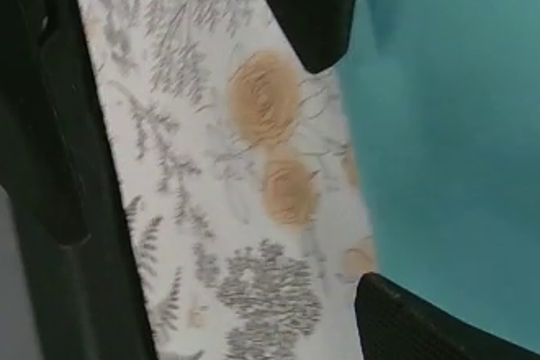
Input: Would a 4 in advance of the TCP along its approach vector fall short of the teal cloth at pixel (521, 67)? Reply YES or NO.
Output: NO
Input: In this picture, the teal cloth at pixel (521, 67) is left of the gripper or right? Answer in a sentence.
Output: To bring the tool in line with the teal cloth at pixel (521, 67), nudge it right.
